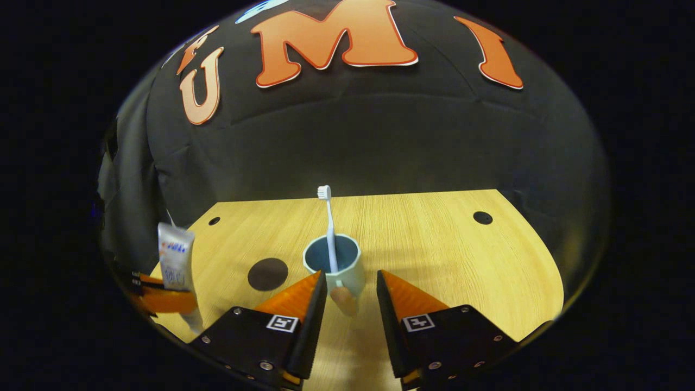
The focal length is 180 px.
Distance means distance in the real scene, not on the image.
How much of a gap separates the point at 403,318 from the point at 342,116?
376mm

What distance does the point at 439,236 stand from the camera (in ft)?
0.982

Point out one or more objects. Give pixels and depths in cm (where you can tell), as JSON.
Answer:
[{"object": "toothpaste tube", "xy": [175, 259]}, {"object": "dark round coaster", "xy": [267, 273], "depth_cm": 27.7}, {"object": "white toothbrush", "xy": [332, 245]}, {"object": "pale blue cup", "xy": [351, 278], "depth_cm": 18.3}]

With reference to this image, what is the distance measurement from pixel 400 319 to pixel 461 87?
433 mm

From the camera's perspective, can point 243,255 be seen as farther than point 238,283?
Yes

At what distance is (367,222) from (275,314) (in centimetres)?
30.9

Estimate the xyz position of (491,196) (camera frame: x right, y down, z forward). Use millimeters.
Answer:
(393, -12, 364)

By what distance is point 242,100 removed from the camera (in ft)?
0.991

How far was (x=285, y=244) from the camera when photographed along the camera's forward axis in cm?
34.4

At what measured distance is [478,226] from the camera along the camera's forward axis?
29.5 cm

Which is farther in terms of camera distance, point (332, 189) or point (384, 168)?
point (332, 189)

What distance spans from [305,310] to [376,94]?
1.252 feet

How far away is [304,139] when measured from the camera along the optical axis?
37.3 cm

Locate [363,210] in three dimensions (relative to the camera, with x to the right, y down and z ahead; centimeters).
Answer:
(3.4, 2.9, 40.8)

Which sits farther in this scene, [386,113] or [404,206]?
[404,206]

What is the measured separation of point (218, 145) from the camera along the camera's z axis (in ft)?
1.293

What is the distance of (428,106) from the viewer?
11.20 inches

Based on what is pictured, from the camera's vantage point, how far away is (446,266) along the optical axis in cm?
23.9
